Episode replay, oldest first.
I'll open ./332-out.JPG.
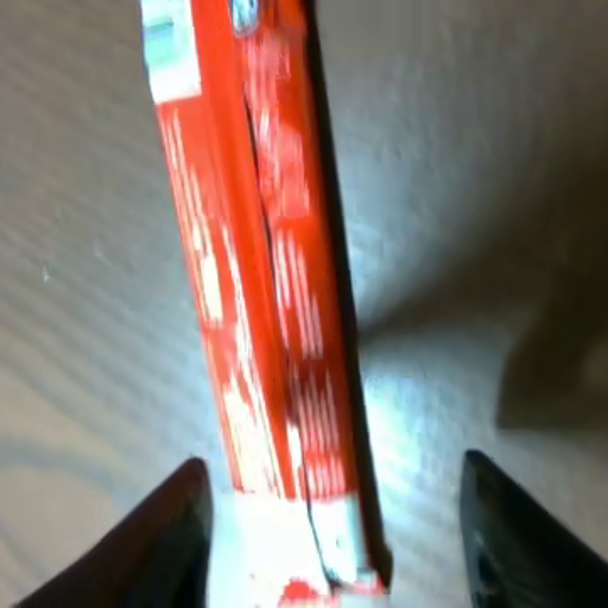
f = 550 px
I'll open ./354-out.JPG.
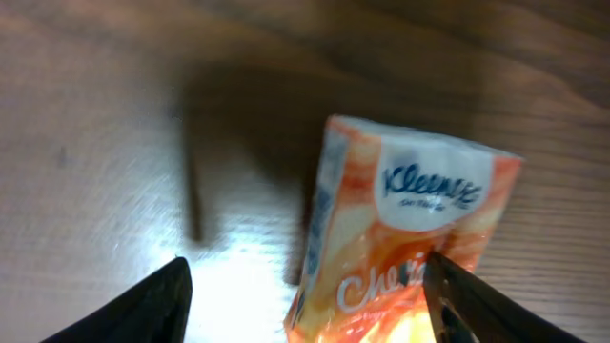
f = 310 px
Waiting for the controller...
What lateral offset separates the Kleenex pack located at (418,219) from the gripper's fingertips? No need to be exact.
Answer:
For the fingers to line up with the Kleenex pack located at (418,219), the hand should shift 0.03 m right.
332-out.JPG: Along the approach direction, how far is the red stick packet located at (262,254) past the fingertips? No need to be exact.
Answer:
Along the gripper's pointing direction, the red stick packet located at (262,254) lies ahead of the fingertips by 0.02 m.
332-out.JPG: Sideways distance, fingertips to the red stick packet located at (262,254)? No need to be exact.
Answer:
Measured left/right from the fingertips, the red stick packet located at (262,254) sits 0.01 m left.
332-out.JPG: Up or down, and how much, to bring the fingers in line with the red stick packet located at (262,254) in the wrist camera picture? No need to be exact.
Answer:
The gripper's vertical error to the red stick packet located at (262,254), expressed in its own frame, is 0.04 m up.
